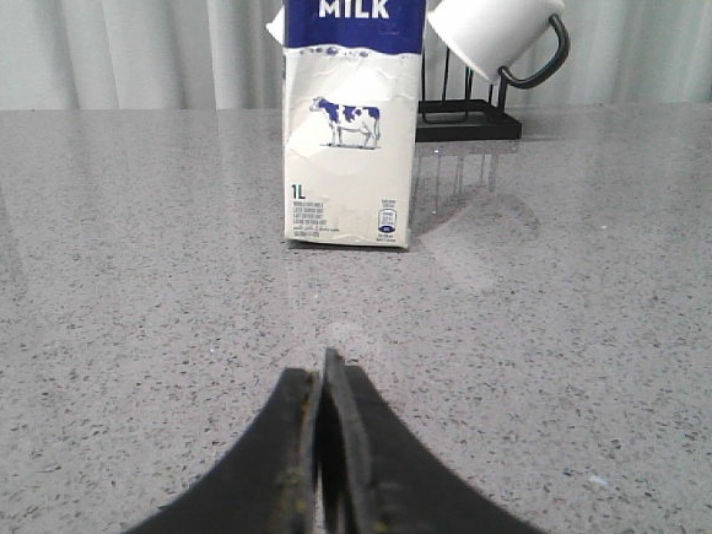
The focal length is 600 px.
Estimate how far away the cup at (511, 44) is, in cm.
50.1
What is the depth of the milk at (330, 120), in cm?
32.5
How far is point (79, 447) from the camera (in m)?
0.214
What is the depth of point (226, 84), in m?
0.734
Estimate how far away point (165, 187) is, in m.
0.479
